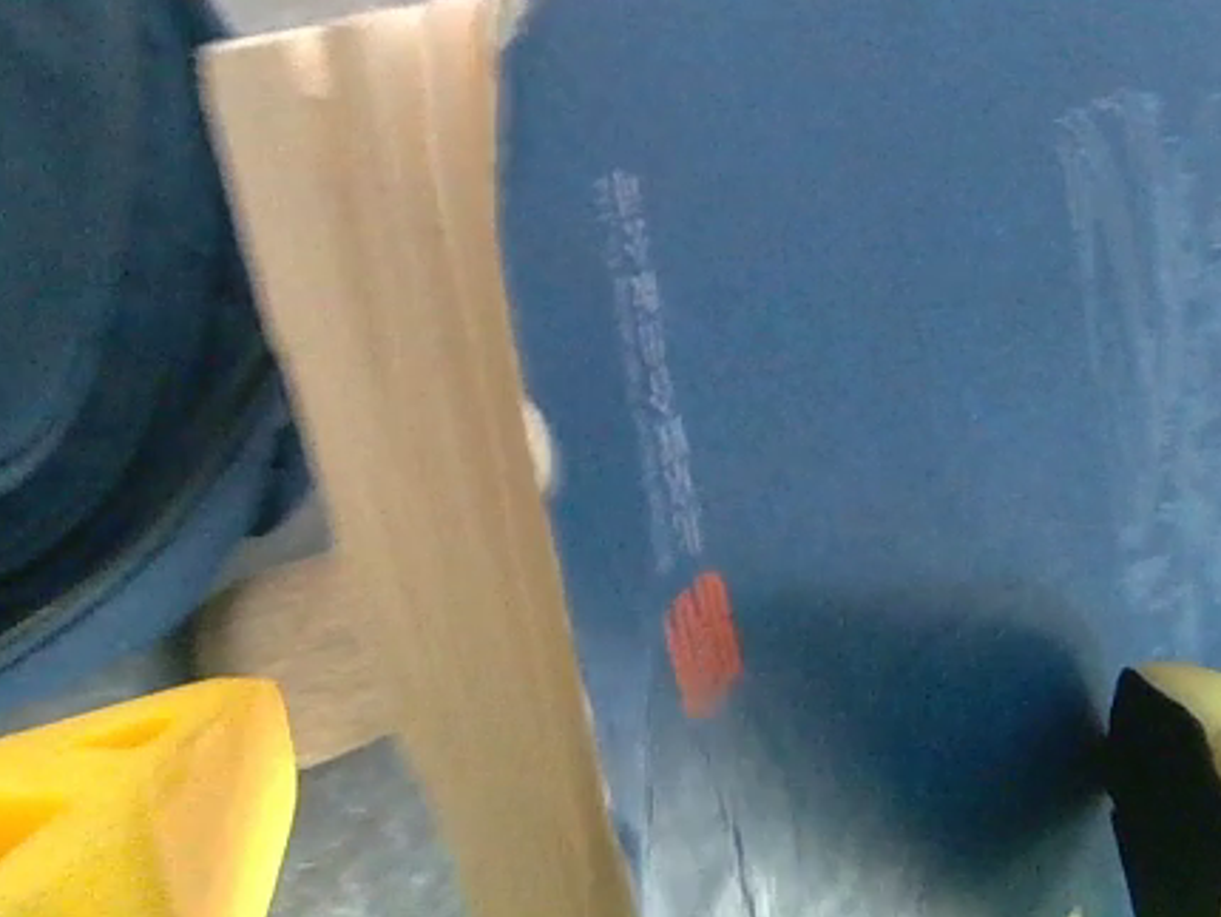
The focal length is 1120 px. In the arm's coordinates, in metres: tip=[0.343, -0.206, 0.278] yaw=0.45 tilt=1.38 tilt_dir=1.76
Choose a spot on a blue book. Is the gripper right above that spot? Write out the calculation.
Blue book: at (941, 268)
Spot straight below the gripper: (698, 725)
Error right in the image: about -0.018 m (as if seen from straight overhead; perspective puts the point's pixel right of the landing spot)
Error up in the image: about 0.016 m
Image right, in the arm's axes = (cos(yaw), sin(yaw)) = (cos(0.45), sin(0.45)) = (0.900, 0.435)
Image up, in the arm's axes = (-sin(yaw), cos(yaw)) = (-0.435, 0.900)
Move = error right * image right + error up * image up = -0.018 * (0.900, 0.435) + 0.016 * (-0.435, 0.900) = (-0.023, 0.007) m
Goal = tip + move = (0.343, -0.206) + (-0.023, 0.007) = (0.320, -0.199) m
Distance to move = sqrt((-0.023)^2 + 0.007^2) = 0.024 m
Lined up (within 0.02 m)? 0.024 >= 0.02, so no
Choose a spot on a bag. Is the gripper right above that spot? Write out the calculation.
Bag: at (38, 415)
Spot straight below the gripper: (698, 725)
Error right in the image: about -0.011 m
Error up in the image: about 0.138 m
Image right, in the arm's axes = (cos(yaw), sin(yaw)) = (cos(0.45), sin(0.45)) = (0.900, 0.435)
Image up, in the arm's axes = (-sin(yaw), cos(yaw)) = (-0.435, 0.900)
Move = error right * image right + error up * image up = -0.011 * (0.900, 0.435) + 0.138 * (-0.435, 0.900) = (-0.070, 0.119) m
Goal = tip + move = (0.343, -0.206) + (-0.070, 0.119) = (0.273, -0.087) m
Distance to move = sqrt((-0.070)^2 + 0.119^2) = 0.138 m
Lined up (within 0.02 m)? 0.138 >= 0.02, so no
